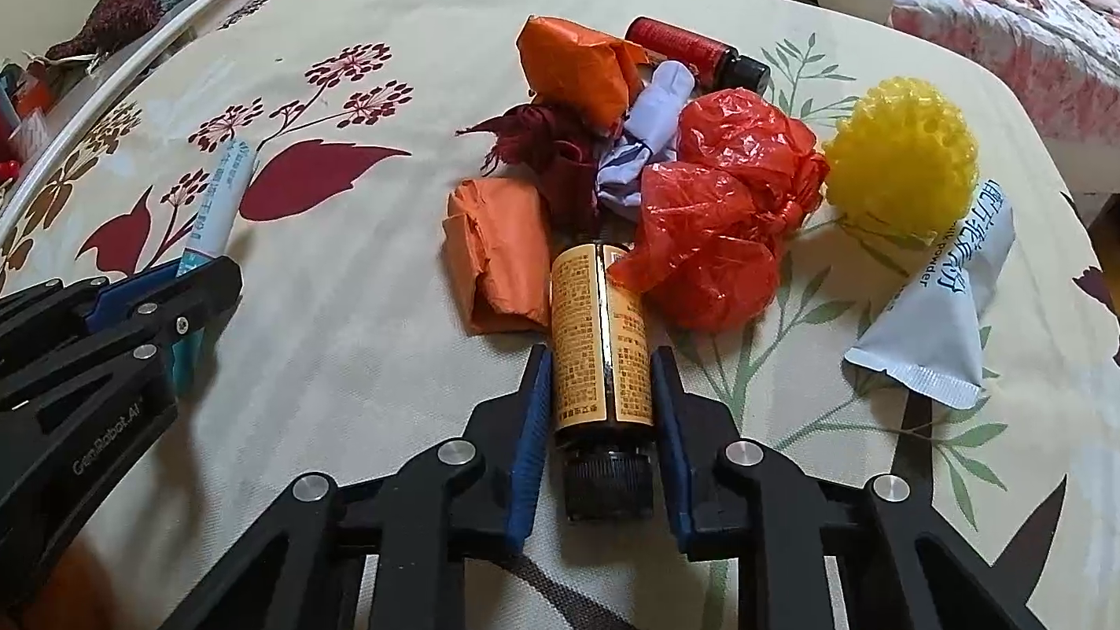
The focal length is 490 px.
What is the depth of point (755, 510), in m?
0.064
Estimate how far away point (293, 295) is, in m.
0.142
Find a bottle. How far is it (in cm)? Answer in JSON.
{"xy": [603, 414], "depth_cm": 9.6}
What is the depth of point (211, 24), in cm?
72.4
